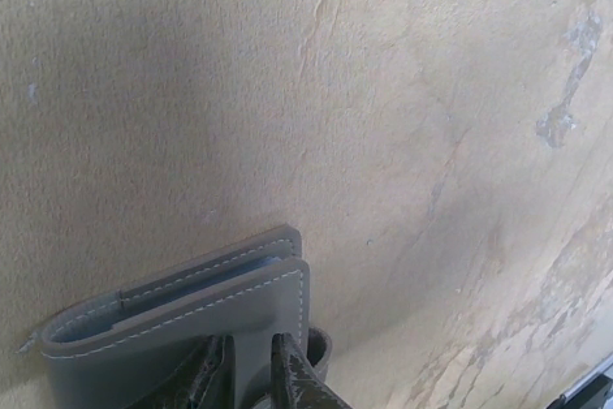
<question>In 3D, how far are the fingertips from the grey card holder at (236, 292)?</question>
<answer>The gap from the gripper tips to the grey card holder is around 15 millimeters.</answer>
